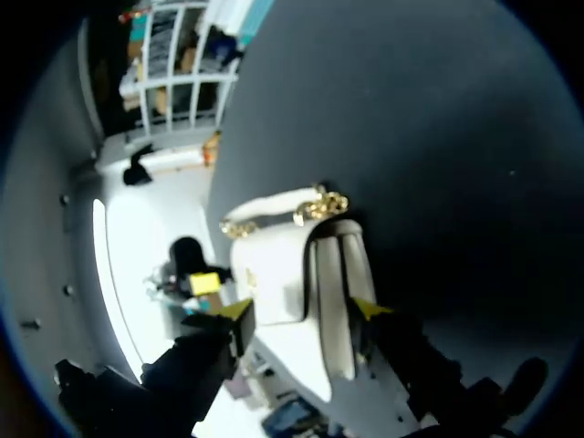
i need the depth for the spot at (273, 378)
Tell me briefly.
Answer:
Roughly 244 cm.
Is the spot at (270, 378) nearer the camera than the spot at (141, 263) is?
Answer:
no
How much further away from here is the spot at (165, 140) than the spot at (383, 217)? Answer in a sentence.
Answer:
The gap is 241 cm.
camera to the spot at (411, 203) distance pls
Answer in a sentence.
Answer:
It's about 9 cm away.
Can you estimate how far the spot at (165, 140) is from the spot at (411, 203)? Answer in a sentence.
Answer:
It's about 374 cm.
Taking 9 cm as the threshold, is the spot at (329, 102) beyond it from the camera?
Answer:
yes
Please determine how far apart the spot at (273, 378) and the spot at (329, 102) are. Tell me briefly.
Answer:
347 cm or so.
